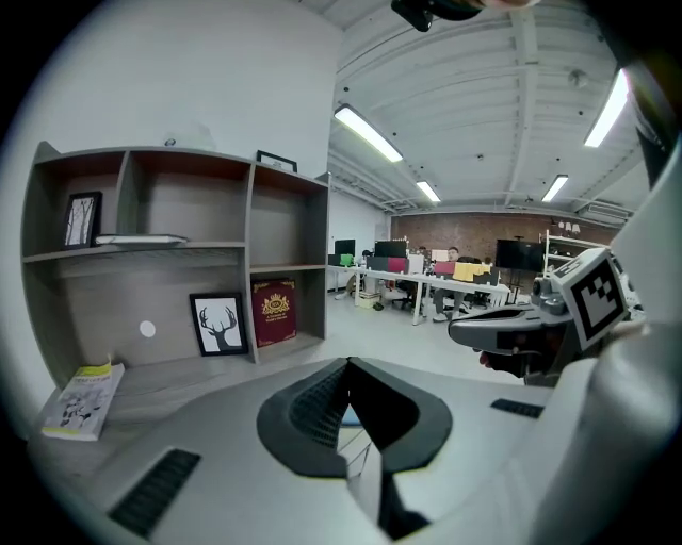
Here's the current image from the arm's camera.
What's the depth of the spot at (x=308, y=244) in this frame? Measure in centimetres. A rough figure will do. 59cm
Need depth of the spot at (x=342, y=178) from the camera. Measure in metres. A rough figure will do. 3.40m
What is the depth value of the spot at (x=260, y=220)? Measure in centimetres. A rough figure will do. 48cm
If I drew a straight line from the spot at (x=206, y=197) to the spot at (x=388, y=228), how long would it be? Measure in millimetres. 5465mm
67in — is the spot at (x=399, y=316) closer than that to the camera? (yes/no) no
